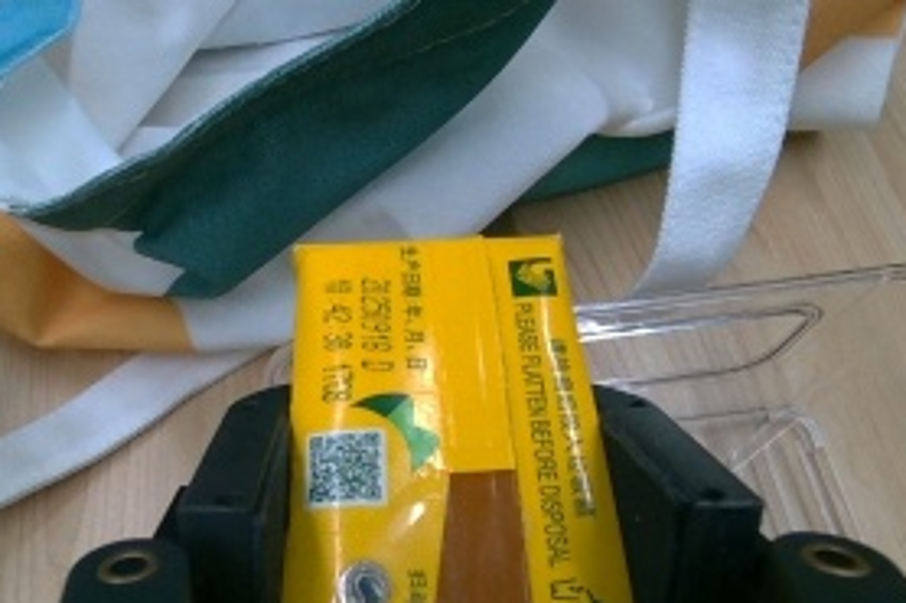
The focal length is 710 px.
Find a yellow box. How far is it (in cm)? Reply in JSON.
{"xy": [457, 598], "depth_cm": 7.3}
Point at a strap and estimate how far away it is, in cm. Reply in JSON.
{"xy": [741, 50], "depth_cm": 15.2}
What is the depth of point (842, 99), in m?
0.230
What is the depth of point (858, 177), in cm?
25.3
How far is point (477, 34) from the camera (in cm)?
14.3
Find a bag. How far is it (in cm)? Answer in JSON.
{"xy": [83, 154], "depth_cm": 19.1}
